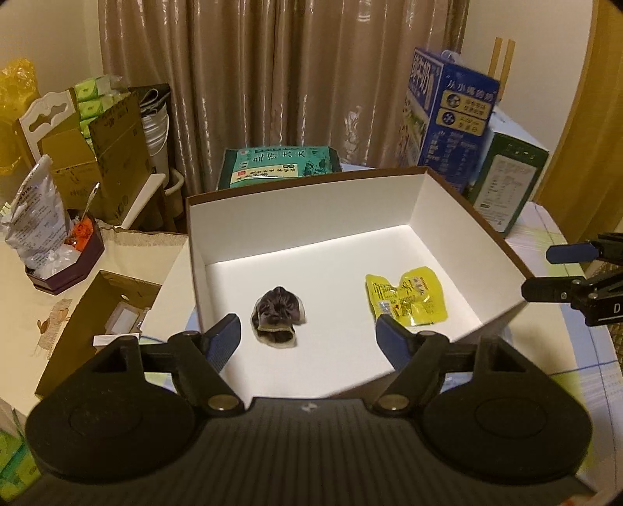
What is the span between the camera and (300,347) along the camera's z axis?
314mm

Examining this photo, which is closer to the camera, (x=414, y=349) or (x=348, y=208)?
(x=414, y=349)

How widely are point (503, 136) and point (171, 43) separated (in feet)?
4.602

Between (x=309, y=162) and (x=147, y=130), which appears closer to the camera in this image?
(x=309, y=162)

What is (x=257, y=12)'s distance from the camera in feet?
3.139

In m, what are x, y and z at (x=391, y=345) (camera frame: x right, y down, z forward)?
(0.035, 0.041, 0.116)

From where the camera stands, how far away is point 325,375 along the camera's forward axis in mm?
292

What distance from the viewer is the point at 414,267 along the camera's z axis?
413 millimetres

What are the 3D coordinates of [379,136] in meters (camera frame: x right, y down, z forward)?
(0.347, -0.554, 1.333)

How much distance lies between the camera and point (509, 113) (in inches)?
26.86

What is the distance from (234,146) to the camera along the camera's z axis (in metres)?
1.449

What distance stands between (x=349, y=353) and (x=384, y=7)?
130.8 cm

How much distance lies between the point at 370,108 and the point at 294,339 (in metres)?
1.237

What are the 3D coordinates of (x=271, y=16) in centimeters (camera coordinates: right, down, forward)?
(-15.9, -99.4, 94.1)

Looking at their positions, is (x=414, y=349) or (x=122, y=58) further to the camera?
(x=122, y=58)

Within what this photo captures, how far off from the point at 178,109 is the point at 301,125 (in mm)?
637

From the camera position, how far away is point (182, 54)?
1.046 meters

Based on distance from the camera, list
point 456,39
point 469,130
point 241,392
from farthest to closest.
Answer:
point 456,39 → point 469,130 → point 241,392

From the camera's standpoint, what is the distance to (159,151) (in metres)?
1.216

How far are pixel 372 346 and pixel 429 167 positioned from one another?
0.266 m

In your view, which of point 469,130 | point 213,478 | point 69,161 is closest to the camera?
point 213,478

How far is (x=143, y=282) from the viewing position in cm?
52.8

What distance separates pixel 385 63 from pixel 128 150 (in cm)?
114.3
